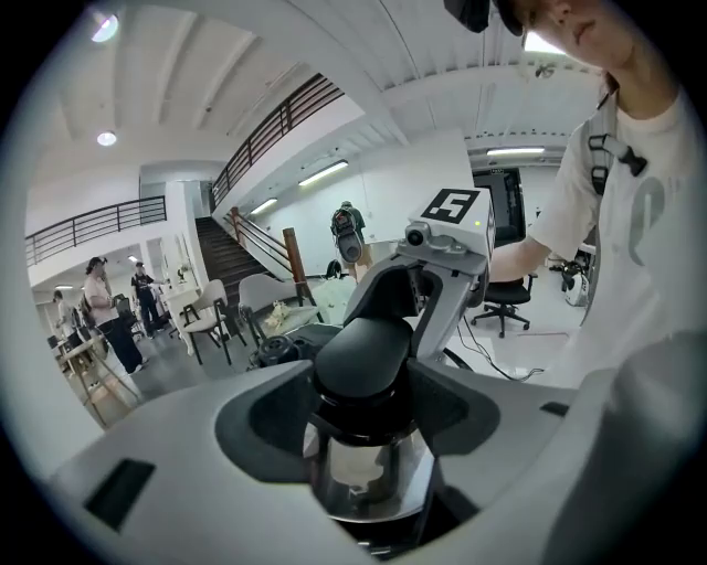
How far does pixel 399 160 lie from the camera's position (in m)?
2.62

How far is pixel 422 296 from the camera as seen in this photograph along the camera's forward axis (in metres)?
0.18

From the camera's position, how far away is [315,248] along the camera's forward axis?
4123 mm

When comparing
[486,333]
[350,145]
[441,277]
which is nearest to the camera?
[441,277]

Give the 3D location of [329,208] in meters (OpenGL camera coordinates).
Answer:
(-0.646, 1.652, -3.583)

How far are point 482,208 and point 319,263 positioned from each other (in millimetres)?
4248

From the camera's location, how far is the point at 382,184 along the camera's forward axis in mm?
2916

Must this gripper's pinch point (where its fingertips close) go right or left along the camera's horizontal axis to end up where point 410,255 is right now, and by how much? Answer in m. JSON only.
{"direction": "right", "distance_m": 0.049}

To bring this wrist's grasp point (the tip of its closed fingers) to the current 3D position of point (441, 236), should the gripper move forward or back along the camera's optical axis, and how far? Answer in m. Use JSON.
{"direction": "forward", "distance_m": 0.047}

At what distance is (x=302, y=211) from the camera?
12.959ft

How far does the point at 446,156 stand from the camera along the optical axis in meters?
2.24

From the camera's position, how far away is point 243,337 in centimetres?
182.0

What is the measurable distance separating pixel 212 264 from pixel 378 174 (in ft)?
10.14

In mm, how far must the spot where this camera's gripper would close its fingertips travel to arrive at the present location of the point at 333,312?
360

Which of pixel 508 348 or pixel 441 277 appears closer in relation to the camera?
pixel 441 277

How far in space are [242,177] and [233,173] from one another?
881 millimetres

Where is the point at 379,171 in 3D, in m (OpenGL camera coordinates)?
(0.404, 2.090, -2.850)

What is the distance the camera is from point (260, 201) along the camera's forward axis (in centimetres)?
403.5

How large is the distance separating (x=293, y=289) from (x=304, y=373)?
134.1 cm

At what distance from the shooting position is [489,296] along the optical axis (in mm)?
1469

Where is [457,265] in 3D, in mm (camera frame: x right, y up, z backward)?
(90, 14, -138)

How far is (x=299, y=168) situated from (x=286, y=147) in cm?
80.6

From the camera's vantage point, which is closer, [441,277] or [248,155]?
[441,277]

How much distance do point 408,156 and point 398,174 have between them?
0.39m

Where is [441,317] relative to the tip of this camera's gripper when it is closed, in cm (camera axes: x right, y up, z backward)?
(5.1, 2.7, -0.1)

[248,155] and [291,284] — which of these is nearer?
[291,284]

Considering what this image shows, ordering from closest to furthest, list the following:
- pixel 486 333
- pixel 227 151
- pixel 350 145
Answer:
pixel 486 333
pixel 350 145
pixel 227 151
